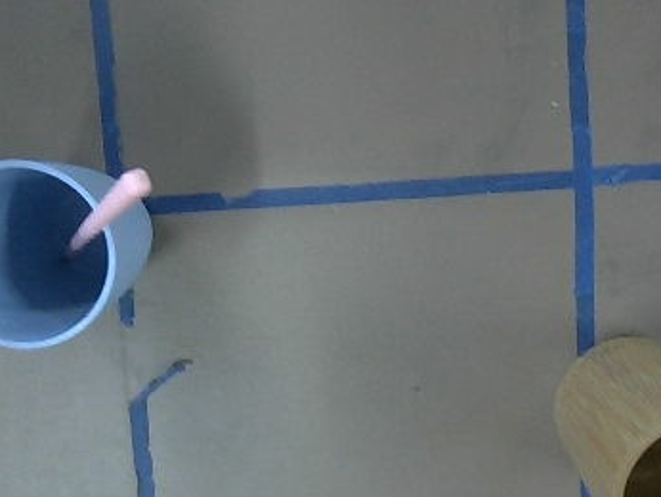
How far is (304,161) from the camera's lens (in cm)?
46.9

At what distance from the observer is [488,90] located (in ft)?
1.500

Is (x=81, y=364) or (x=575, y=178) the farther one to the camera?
(x=81, y=364)

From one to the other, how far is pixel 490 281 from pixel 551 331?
0.141ft

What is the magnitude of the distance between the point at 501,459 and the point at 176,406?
18.0 cm

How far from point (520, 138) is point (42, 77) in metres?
0.250

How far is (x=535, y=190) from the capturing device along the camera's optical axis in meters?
0.462

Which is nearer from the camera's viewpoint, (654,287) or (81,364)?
(654,287)

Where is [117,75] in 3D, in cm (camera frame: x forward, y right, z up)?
(47.1, -11.0, 9.0)

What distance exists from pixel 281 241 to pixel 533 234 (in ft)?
0.440

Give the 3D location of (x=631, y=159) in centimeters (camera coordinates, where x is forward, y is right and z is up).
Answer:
(45.6, 15.8, 4.7)

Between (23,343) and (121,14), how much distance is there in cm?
18.0

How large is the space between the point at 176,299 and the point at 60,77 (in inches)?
5.11

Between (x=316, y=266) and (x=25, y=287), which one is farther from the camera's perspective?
(x=316, y=266)

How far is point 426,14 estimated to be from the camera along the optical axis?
455 mm

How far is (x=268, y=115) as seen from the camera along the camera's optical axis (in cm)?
46.8

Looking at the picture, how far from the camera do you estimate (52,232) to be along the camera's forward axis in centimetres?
47.9

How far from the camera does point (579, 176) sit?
459mm

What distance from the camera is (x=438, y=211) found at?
0.467 meters

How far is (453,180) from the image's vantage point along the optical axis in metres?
0.465

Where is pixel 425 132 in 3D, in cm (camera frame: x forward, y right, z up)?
(46.2, 4.9, 6.0)
